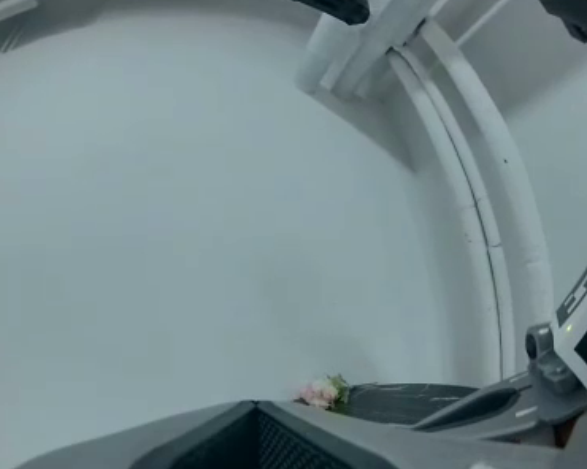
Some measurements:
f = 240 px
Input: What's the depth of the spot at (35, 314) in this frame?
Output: 41.5 cm.
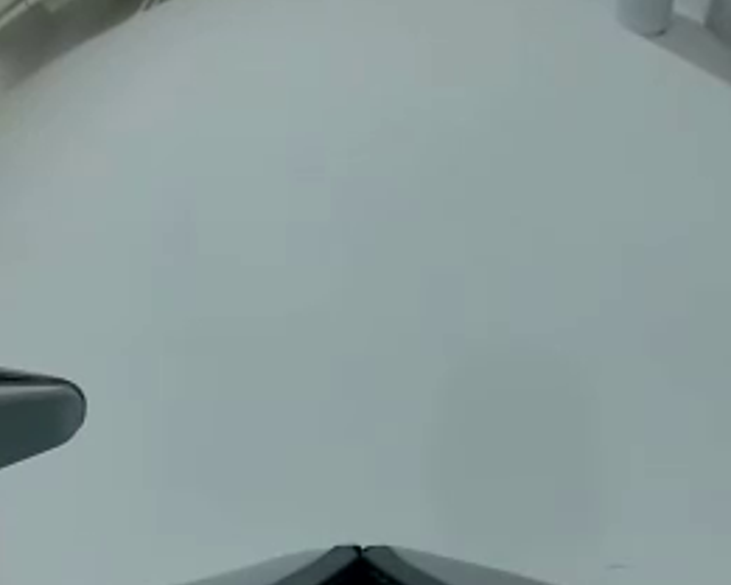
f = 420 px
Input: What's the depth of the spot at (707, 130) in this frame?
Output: 59.5 cm.
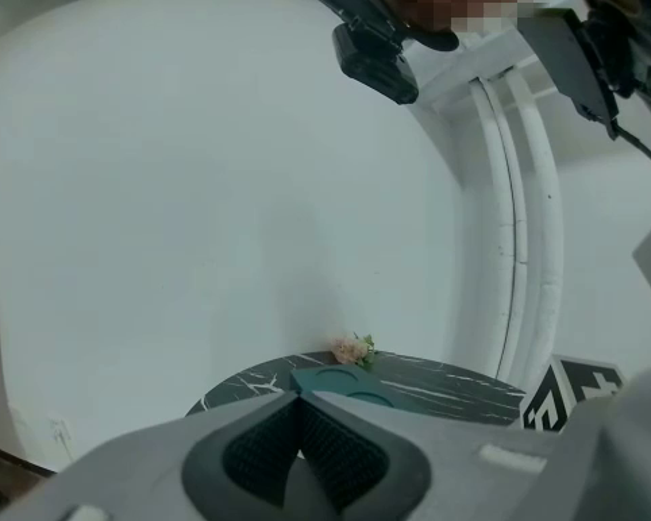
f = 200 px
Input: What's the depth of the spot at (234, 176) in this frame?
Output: 53.8 cm.
